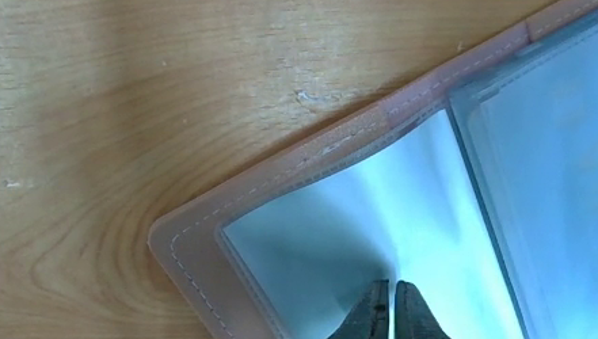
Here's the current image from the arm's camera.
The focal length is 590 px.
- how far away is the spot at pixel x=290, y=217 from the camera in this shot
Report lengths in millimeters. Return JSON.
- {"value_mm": 135}
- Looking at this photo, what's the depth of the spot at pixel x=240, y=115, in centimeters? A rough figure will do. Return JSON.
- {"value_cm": 13}
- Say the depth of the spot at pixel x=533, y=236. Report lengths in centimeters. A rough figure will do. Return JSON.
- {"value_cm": 15}
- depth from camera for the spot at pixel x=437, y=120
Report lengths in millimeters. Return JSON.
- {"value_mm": 137}
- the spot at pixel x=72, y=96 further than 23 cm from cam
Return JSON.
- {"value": false}
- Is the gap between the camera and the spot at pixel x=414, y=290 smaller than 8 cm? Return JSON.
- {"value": false}
